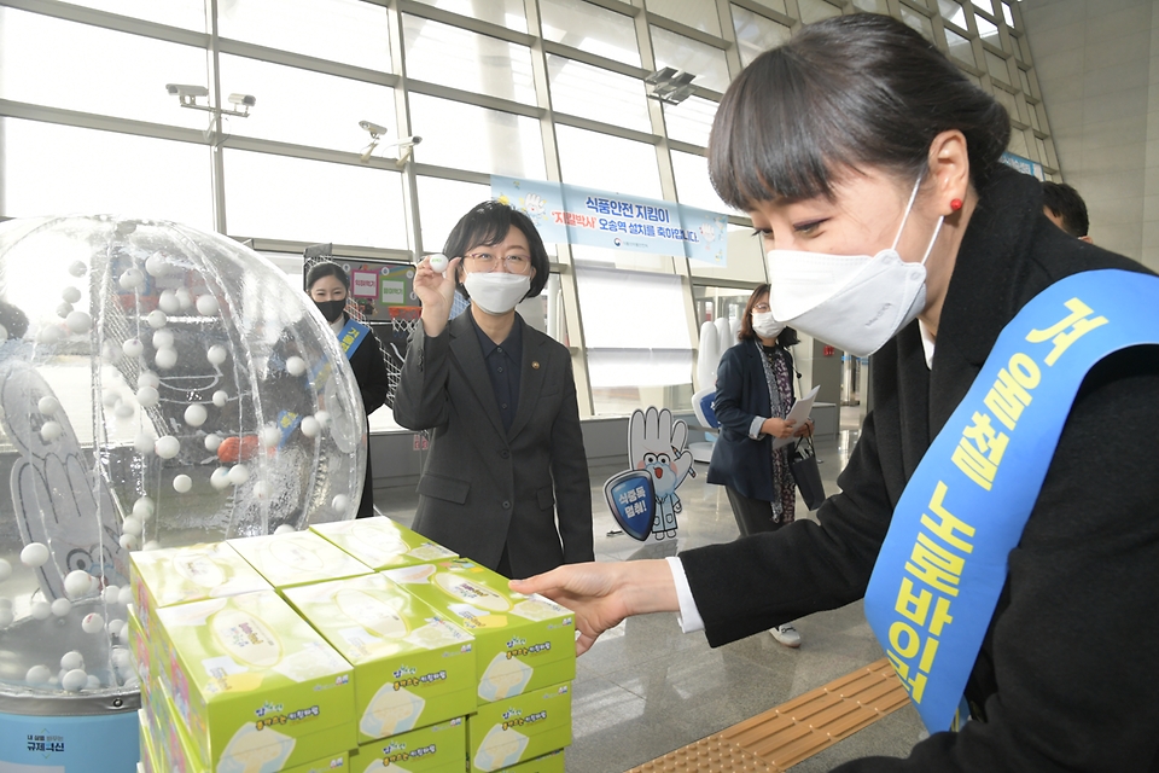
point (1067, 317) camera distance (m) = 0.827
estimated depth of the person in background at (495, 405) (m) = 1.958
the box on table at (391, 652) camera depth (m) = 0.803
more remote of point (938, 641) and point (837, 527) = point (837, 527)
